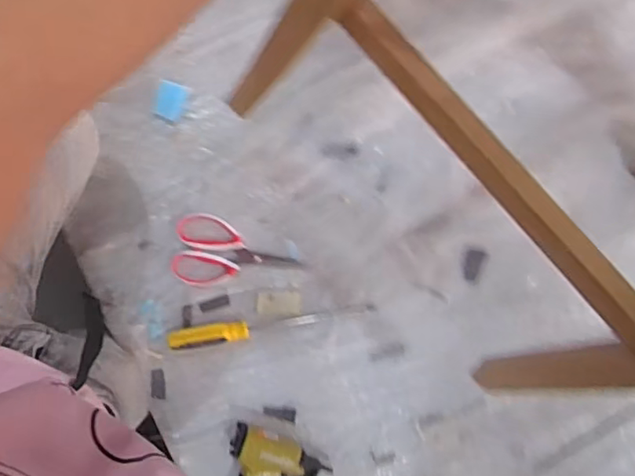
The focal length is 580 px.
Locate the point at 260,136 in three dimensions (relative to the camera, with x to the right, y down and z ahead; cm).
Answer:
(-8.1, -13.7, 80.9)

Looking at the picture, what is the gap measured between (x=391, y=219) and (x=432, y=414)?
0.917 feet

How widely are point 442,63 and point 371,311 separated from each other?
335 millimetres

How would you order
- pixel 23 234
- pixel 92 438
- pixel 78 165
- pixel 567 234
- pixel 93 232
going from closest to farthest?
1. pixel 92 438
2. pixel 567 234
3. pixel 23 234
4. pixel 78 165
5. pixel 93 232

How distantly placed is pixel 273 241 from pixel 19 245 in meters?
0.358

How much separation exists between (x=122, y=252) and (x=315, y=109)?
32.8cm

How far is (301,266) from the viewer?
82.3 cm

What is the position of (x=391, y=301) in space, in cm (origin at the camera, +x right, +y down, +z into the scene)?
(9.4, 8.8, 82.9)

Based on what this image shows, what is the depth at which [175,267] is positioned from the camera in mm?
798

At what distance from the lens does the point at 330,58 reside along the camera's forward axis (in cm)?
80.3

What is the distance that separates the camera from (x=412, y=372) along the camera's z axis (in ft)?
2.759

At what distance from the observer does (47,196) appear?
23.39 inches

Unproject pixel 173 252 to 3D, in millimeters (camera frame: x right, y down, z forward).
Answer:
(-203, 20, 797)

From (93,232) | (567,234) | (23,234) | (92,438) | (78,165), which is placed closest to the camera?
(92,438)

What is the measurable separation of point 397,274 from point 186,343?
0.302 metres

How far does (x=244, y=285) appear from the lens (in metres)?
0.808

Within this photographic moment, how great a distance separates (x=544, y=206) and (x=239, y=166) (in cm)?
42.3

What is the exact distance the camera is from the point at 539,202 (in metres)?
0.495

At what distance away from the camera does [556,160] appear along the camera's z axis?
85.1cm

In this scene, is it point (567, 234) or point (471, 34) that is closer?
point (567, 234)

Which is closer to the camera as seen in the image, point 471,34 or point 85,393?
point 85,393

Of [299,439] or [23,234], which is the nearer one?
[23,234]

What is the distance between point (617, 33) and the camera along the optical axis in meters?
0.846
